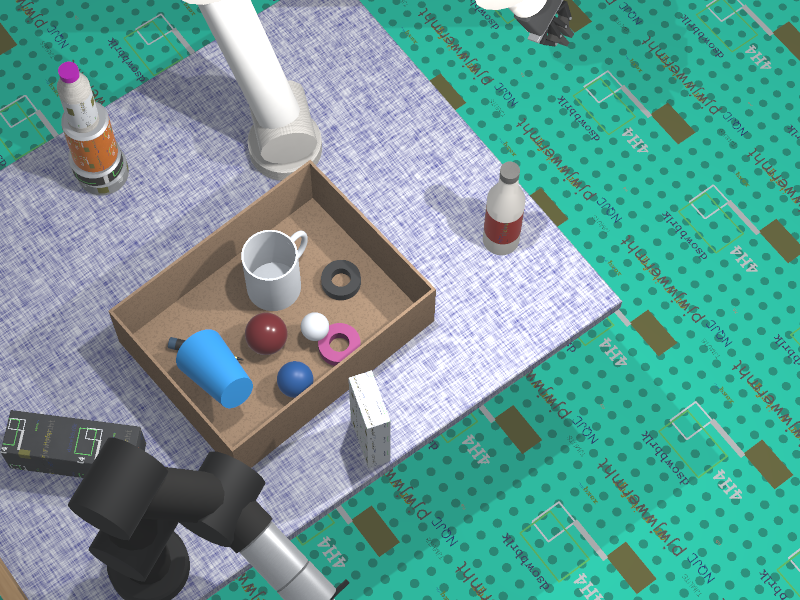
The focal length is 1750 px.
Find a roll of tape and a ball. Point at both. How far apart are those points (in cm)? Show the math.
Roll of tape: pixel (334, 334), depth: about 275.2 cm
Ball: pixel (294, 378), depth: about 268.0 cm
Difference in the image plane: about 8.8 cm
Depth difference = 275.2 - 268.0 = 7.2 cm
Distance = sqrt(difference in the image plane^2 + depth difference^2) = sqrt(8.8^2 + 7.2^2) = 11.4 cm
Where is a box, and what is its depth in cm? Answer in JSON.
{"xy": [369, 419], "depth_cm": 252.9}
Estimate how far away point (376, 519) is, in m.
3.394
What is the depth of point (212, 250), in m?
2.750
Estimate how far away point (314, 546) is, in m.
3.370
